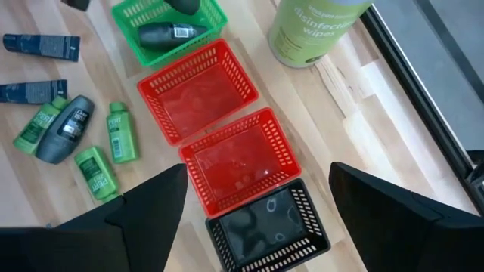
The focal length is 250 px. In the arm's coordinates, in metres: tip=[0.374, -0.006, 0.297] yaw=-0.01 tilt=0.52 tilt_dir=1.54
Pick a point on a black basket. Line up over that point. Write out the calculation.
Black basket: pixel (269, 226)
Where the gripper would land: (245, 176)
Gap right in the picture ≈ 0.040 m
Gap up in the picture ≈ -0.081 m
Picture right, in the arm's axes = (cos(yaw), sin(yaw)) = (cos(-0.01), sin(-0.01)) = (1.000, -0.010)
Picture up, in the arm's axes = (-sin(yaw), cos(yaw)) = (0.010, 1.000)
Move = gap right × picture right + gap up × picture up = 0.040 × (1.000, -0.010) + (-0.081) × (0.010, 1.000) = (0.039, -0.081) m
Target = tip + move = (0.374, -0.006) + (0.039, -0.081) = (0.413, -0.087) m
Distance to move = √(0.039² + (-0.081)²) = 0.090 m
Lined up before the move (within 0.02 m)? 0.090 ≥ 0.02, so no
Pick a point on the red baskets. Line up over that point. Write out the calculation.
Red baskets: pixel (242, 163)
Where the gripper would land: (245, 176)
Gap right in the picture ≈ -0.004 m
Gap up in the picture ≈ 0.021 m
Picture right, in the arm's axes = (cos(yaw), sin(yaw)) = (cos(-0.01), sin(-0.01)) = (1.000, -0.010)
Picture up, in the arm's axes = (-sin(yaw), cos(yaw)) = (0.010, 1.000)
Move = gap right × picture right + gap up × picture up = -0.004 × (1.000, -0.010) + 0.021 × (0.010, 1.000) = (-0.004, 0.021) m
Target = tip + move = (0.374, -0.006) + (-0.004, 0.021) = (0.370, 0.015) m
Distance to move = √((-0.004)² + 0.021²) = 0.021 m
Lined up before the move (within 0.02 m)? 0.021 ≥ 0.02, so no
